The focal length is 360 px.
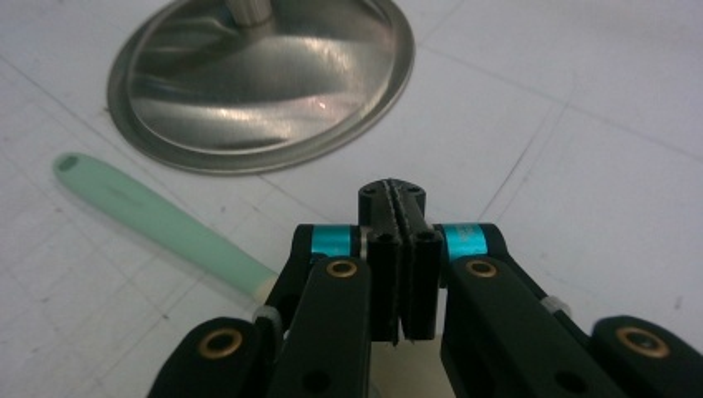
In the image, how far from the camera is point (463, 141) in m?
0.141

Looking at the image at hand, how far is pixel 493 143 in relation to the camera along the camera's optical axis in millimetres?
140

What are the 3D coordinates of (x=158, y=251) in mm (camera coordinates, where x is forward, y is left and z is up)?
(124, 67, -18)

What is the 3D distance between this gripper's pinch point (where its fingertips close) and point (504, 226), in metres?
0.044

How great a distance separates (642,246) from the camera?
115 millimetres

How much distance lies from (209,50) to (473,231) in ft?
0.485

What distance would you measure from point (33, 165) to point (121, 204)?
0.171 ft

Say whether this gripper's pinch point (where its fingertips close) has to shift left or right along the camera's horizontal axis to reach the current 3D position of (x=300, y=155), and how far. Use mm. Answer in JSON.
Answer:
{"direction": "left", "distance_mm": 28}

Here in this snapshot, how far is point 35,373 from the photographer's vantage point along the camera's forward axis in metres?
0.106

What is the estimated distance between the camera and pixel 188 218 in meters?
0.130

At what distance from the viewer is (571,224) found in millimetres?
120

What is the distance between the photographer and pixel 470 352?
0.064 metres

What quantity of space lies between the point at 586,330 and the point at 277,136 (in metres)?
0.121

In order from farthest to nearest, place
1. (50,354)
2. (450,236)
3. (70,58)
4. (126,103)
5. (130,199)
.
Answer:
(70,58), (126,103), (130,199), (50,354), (450,236)

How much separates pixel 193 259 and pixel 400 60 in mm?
119

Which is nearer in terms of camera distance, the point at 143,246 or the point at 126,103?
the point at 143,246

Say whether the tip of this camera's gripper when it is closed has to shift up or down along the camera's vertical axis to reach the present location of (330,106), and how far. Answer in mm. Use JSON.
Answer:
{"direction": "up", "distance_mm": 44}

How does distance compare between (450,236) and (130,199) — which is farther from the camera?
(130,199)

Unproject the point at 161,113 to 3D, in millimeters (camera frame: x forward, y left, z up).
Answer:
(153, 81, 36)

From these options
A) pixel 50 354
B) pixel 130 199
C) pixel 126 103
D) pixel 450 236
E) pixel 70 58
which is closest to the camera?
pixel 450 236

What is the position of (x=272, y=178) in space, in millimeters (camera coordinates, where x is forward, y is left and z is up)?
(137, 30, 8)

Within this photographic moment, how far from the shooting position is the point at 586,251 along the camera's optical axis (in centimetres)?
11.5

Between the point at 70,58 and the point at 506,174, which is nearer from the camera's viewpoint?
the point at 506,174

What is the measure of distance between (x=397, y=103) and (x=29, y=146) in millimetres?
159

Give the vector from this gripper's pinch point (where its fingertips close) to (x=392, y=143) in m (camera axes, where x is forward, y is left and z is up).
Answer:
(0.030, -0.007, 0.028)

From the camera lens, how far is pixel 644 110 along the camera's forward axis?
144 millimetres
